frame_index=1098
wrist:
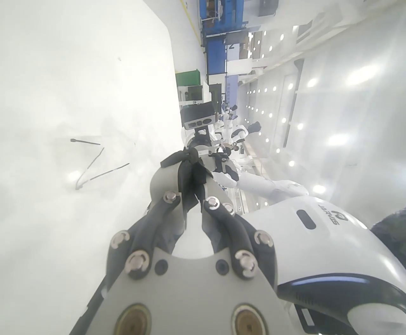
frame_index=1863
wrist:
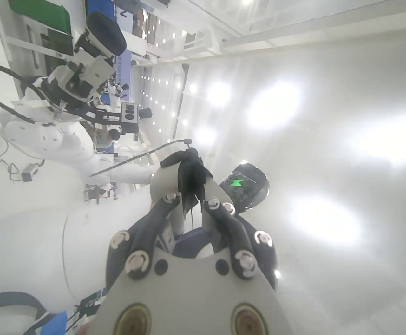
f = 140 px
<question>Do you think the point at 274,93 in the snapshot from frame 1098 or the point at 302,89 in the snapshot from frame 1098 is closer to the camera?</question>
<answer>the point at 302,89 in the snapshot from frame 1098</answer>
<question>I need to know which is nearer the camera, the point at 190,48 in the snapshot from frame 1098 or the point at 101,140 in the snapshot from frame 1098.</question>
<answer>the point at 101,140 in the snapshot from frame 1098</answer>
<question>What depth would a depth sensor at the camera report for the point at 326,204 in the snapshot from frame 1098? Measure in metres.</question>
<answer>approx. 0.42 metres</answer>
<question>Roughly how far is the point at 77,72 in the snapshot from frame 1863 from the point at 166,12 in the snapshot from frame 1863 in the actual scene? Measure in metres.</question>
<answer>approx. 5.75 metres</answer>
